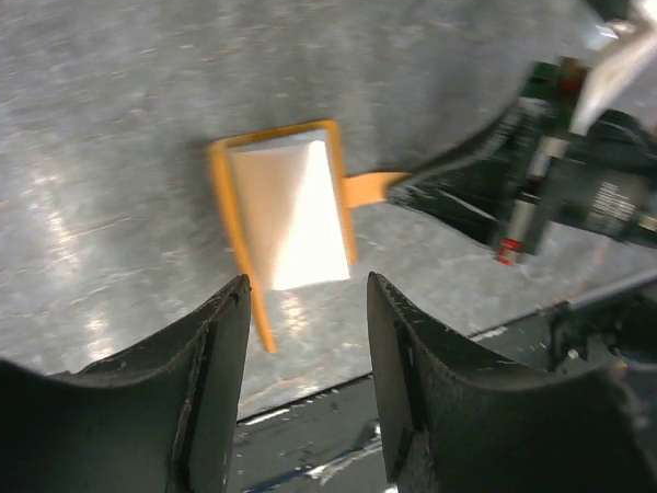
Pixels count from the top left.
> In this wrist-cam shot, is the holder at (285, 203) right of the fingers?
no
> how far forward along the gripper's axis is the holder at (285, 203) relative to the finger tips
roughly 9.7 centimeters
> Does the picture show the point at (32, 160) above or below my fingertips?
above
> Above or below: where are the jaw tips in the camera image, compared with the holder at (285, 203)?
below
